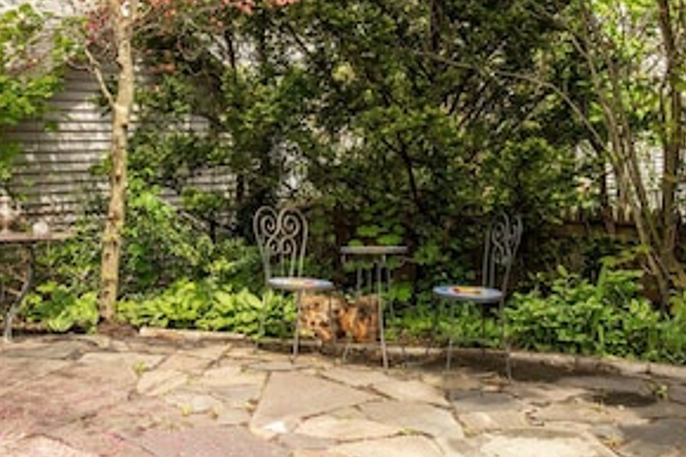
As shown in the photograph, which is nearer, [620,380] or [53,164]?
[620,380]

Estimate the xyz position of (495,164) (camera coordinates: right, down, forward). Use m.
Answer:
(1.08, -0.46, 6.06)

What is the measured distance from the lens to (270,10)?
6653 mm

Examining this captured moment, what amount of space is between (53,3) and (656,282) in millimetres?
5687

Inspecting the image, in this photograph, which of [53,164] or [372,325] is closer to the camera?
[372,325]

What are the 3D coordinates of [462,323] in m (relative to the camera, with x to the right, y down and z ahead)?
(0.77, 0.61, 5.59)

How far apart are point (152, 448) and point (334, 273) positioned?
138 inches

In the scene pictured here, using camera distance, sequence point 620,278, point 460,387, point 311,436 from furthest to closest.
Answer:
point 620,278
point 460,387
point 311,436

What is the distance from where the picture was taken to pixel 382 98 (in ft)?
20.8

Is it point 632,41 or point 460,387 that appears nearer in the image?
point 460,387

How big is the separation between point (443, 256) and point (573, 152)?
124 cm

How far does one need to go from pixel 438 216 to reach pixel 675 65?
198cm

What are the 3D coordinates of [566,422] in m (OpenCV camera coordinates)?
(1.04, 0.91, 4.10)

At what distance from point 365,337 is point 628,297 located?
5.95 feet

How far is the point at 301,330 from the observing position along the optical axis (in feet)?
18.0

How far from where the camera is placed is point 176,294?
6.23m

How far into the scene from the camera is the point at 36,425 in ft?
12.3

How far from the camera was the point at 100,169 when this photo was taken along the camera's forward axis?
7.10 m

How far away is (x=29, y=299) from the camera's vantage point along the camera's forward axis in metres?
6.36

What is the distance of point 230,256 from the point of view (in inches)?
269

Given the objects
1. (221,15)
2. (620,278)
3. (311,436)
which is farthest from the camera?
(221,15)

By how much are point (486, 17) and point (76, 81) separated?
3.76 meters

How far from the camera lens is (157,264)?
6901 mm
